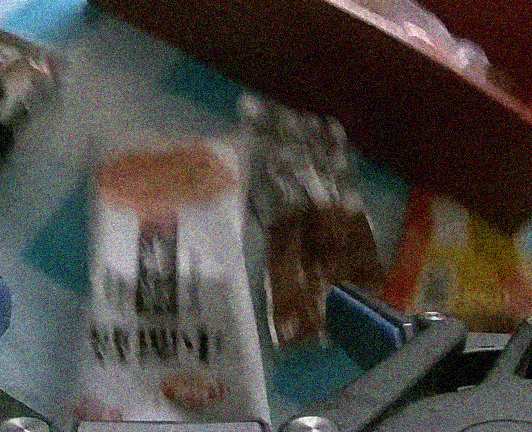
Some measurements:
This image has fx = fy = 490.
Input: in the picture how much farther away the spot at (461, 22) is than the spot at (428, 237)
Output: 4.7 in
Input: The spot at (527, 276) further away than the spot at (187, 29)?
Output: No
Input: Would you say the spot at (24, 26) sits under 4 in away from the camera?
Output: No
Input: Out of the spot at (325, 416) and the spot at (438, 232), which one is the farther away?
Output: The spot at (438, 232)
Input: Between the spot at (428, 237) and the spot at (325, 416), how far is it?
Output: 7.3 in
